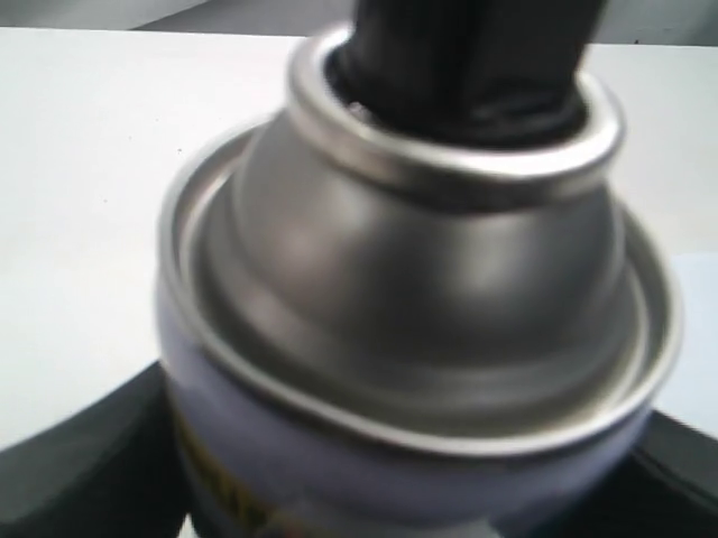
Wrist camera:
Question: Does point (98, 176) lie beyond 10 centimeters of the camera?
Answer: Yes

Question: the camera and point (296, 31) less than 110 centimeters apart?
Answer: Yes

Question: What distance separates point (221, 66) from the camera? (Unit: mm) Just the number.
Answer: 389

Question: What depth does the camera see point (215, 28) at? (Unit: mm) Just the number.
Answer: 642

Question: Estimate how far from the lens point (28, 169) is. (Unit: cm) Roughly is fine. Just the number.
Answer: 28

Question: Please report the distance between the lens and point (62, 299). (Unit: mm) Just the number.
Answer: 221

